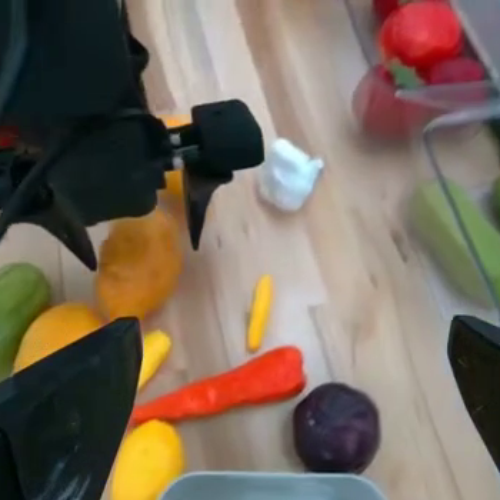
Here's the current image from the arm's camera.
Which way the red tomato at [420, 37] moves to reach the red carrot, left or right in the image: left.
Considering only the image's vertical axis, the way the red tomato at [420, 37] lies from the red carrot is up.
